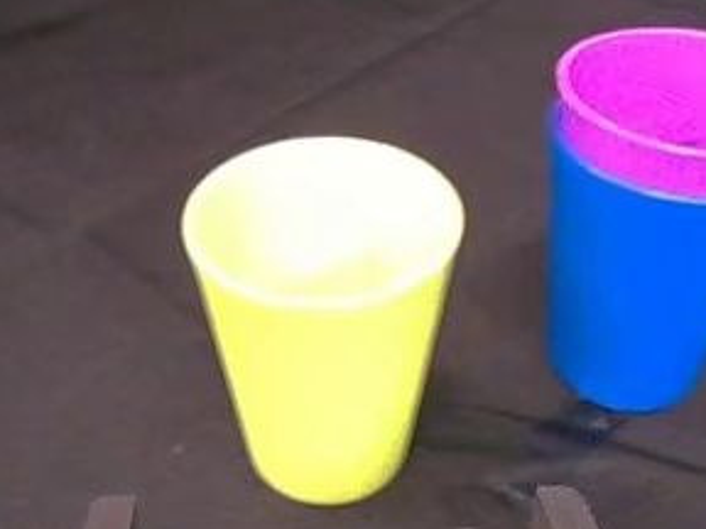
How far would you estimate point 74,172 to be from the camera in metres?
0.377

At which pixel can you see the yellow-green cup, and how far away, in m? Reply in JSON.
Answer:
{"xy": [322, 317], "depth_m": 0.202}

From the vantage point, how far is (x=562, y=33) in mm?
468

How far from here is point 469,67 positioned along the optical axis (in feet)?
1.454

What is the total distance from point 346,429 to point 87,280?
0.440 ft

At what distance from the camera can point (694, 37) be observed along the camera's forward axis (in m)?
0.266

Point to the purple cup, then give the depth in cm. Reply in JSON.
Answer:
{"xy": [697, 106], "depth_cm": 27.7}

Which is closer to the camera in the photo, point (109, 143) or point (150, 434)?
point (150, 434)

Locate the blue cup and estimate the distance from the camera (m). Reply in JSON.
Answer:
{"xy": [655, 290], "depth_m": 0.249}

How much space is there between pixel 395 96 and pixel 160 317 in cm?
16.4

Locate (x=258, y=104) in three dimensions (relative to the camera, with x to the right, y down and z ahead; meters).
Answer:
(-0.042, -0.070, 0.418)

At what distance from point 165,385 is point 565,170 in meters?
0.134

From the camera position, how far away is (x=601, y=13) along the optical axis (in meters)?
0.483

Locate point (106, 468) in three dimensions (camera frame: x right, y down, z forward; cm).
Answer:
(-6.9, 5.7, 26.8)

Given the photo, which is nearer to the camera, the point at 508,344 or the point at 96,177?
the point at 508,344

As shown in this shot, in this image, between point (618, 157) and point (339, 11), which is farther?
point (339, 11)

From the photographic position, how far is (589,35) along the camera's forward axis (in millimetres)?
467

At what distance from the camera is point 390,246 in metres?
0.253

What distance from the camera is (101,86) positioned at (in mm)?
429

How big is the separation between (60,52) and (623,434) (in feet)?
1.043
